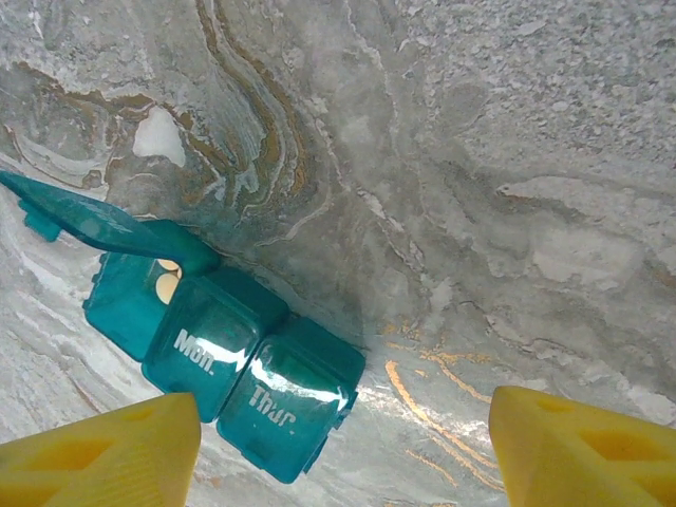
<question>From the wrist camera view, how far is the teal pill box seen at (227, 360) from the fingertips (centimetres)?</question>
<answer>About 3.9 cm</answer>
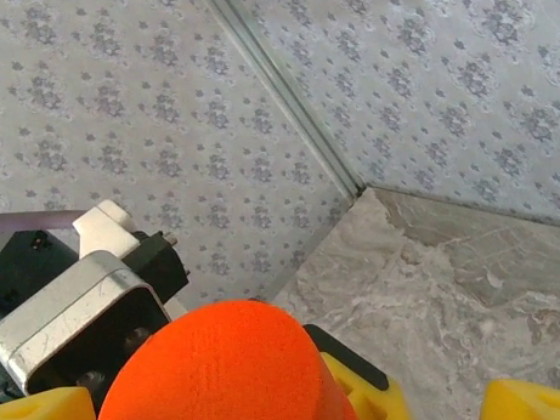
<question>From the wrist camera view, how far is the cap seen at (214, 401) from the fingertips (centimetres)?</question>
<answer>About 1.4 cm</answer>
